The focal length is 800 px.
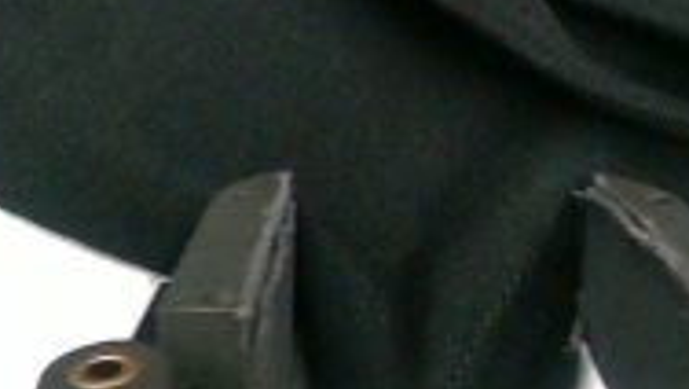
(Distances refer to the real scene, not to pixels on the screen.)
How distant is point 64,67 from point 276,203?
0.04 metres

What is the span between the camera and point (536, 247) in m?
0.09

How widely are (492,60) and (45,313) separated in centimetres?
7.1

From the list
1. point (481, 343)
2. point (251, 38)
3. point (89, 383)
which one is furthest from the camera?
point (251, 38)

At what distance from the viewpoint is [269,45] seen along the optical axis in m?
0.11

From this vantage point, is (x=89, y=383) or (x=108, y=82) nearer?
(x=89, y=383)

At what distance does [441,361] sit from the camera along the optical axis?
8.8cm

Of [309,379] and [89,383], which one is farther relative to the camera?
[309,379]

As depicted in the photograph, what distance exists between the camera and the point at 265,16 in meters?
0.11

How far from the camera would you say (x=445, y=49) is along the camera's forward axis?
0.365ft

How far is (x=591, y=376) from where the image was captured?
0.299ft

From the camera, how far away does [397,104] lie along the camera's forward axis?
0.348 feet

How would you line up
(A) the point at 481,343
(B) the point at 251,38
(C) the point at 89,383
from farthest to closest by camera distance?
1. (B) the point at 251,38
2. (A) the point at 481,343
3. (C) the point at 89,383

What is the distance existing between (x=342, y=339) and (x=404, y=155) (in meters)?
0.03

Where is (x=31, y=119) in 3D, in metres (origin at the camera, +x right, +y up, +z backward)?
(-0.040, 0.010, -0.102)

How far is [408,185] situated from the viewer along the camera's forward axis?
10.1 cm

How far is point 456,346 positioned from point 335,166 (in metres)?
0.03

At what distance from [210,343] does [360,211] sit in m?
0.03

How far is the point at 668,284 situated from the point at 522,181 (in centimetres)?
2.9

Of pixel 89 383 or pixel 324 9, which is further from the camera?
pixel 324 9

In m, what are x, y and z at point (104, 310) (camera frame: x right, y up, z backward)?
(-0.030, -0.014, -0.101)

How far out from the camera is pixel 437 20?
113 mm

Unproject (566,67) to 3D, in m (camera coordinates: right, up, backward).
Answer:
(0.029, 0.017, -0.104)
